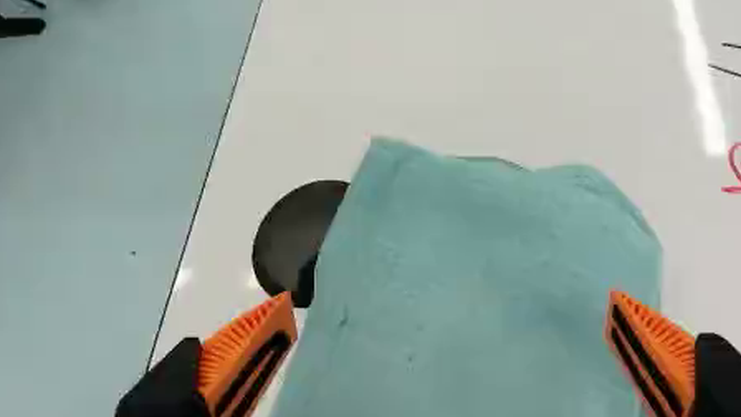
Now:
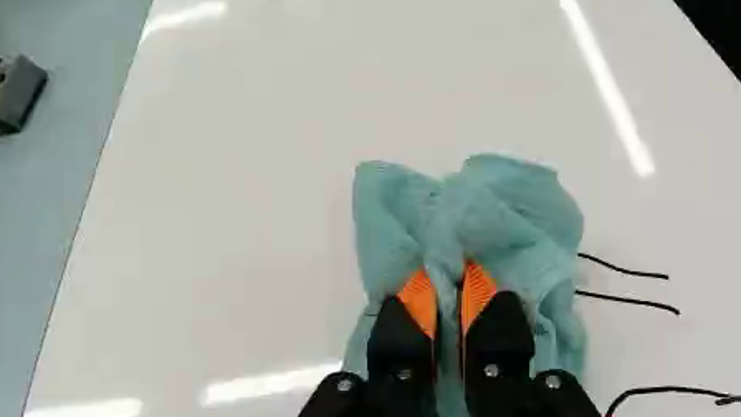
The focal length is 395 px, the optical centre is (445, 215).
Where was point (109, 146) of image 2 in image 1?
out of view
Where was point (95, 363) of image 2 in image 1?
[295, 87]
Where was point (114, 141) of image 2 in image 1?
out of view
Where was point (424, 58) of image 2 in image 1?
out of view
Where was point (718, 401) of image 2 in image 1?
out of view
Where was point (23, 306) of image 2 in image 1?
[115, 145]
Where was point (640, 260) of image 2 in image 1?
out of view
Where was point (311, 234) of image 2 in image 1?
[505, 10]
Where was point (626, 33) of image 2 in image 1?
out of view
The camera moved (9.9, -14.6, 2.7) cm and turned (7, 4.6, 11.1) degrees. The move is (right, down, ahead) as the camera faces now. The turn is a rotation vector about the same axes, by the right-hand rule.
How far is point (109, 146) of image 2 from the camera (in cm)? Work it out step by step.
In image 1: out of view, so can't triangulate
Depth ~ 39.7 cm
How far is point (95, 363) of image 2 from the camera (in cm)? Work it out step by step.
In image 1: (295, 87)
Lens distortion: too large to triangulate
Depth ~ 28.5 cm
